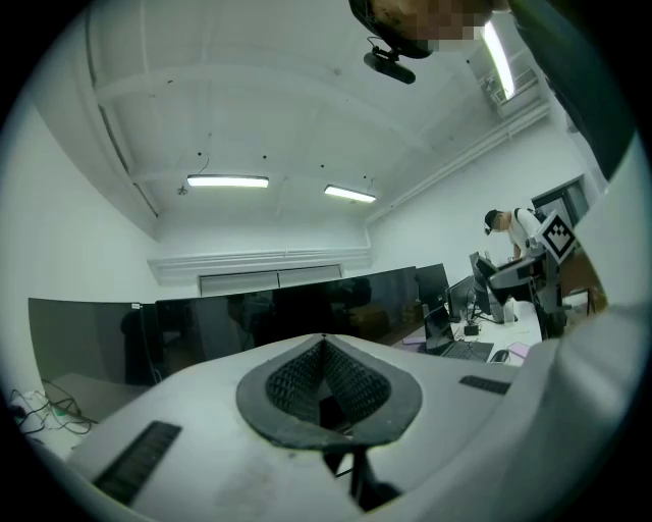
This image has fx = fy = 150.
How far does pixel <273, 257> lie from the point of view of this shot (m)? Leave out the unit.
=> 3.04
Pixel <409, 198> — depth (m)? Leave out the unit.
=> 3.16
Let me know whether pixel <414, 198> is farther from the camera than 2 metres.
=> Yes.
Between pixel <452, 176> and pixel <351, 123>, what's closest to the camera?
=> pixel <351, 123>
